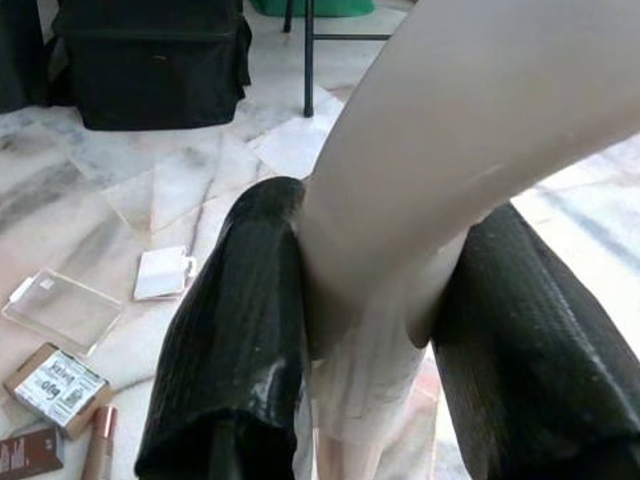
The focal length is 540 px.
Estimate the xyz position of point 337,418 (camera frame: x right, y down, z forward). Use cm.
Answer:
(0.3, 3.3, 10.2)

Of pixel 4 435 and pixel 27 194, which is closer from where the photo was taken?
pixel 4 435

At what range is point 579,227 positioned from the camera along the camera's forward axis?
1.120m

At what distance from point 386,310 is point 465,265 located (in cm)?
1.2

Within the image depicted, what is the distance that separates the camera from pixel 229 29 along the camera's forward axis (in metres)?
1.015

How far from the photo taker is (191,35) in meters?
0.988

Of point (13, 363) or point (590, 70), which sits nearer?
point (590, 70)

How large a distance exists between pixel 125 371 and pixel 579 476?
803 mm

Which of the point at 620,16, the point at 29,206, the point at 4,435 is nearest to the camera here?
the point at 620,16

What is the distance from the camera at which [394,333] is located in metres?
0.075

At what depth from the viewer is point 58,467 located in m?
0.687

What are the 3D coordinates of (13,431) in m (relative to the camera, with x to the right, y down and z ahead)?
(-0.415, 0.259, 0.726)

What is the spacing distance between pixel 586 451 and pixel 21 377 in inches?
32.07

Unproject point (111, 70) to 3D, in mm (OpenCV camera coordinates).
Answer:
(-407, -331, 1014)

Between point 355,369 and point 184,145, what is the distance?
110.4 cm

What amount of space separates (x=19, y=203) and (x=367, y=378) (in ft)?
3.435

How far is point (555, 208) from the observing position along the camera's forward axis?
1.145m

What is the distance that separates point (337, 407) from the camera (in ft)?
0.321

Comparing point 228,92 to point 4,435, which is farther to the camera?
point 228,92

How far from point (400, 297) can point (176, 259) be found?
0.888 metres

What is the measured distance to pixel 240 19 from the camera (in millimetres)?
1111

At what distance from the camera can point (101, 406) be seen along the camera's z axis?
73.6 centimetres

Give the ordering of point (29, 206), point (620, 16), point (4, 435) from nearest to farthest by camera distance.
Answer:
point (620, 16) < point (4, 435) < point (29, 206)
